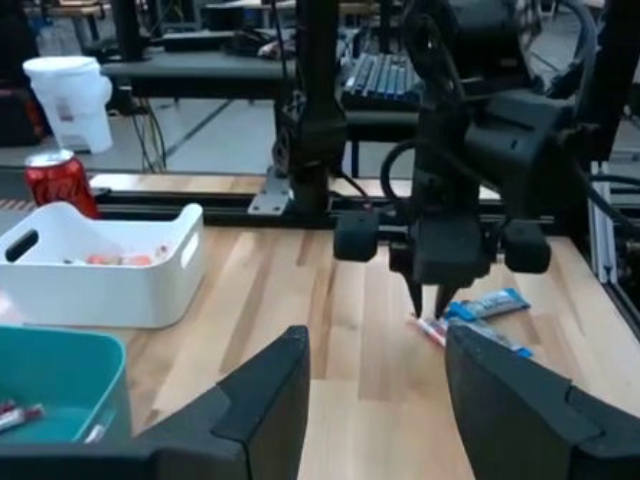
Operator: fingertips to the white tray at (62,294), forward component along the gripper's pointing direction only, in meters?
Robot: 0.320 meters
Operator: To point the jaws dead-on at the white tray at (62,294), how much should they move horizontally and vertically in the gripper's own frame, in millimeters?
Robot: 281 millimeters left, then 129 millimeters down
